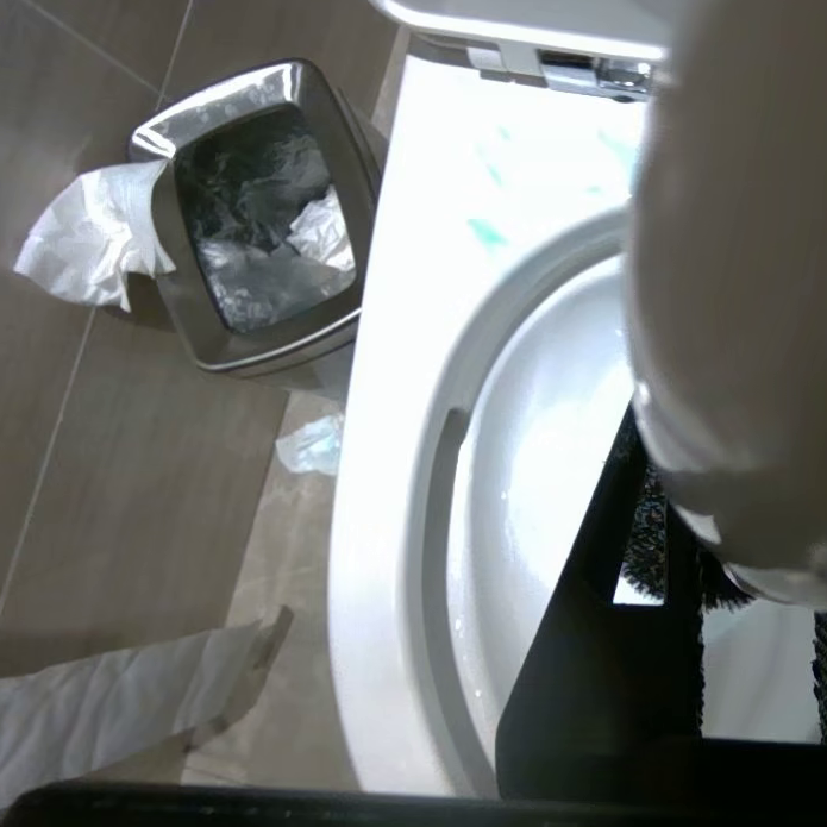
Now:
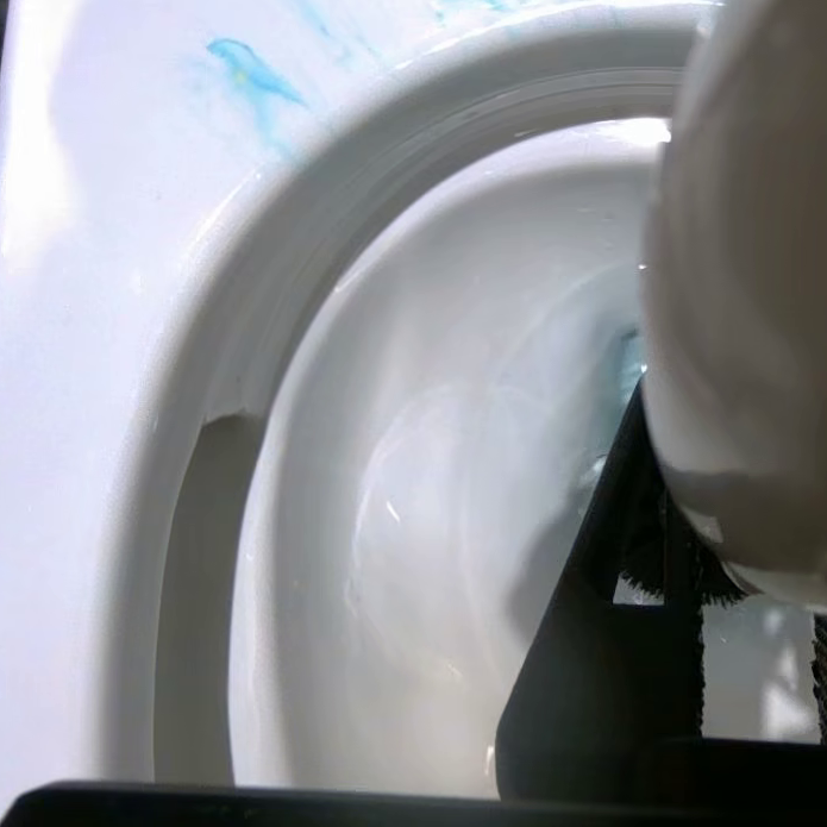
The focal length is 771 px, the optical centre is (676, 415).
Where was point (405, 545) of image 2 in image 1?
[539, 501]
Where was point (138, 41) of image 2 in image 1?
[435, 220]
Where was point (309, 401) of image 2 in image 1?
[492, 406]
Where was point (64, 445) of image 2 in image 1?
[393, 412]
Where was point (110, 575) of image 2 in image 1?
[411, 477]
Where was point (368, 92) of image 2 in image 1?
[541, 239]
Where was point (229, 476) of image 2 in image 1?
[454, 442]
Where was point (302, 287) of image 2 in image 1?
[497, 338]
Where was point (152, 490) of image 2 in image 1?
[430, 437]
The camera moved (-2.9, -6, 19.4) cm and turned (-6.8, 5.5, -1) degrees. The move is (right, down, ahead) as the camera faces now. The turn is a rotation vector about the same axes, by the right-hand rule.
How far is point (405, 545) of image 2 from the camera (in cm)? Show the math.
Same point in image 1: (539, 501)
Lens distortion: small
Corrected for the turn = (539, 501) rotated by (6.8, -5.5, 1) degrees = (461, 407)
Shift in y = 407 - 545 = -138 px
Pixels from centre = 407 - 415 = -8 px
Depth = (focal length * move down - pixels from centre * move ahead) / shift = (771 * (-6) - (-8) * 19.4) / (-138) = (-4626 - (-155.2)) / (-138) = -4470.8 / (-138) = 32.4 cm
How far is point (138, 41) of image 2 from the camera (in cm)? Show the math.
Same point in image 1: (435, 220)
Lens distortion: too large to triangulate
Depth by eye ≈ 19.8 cm
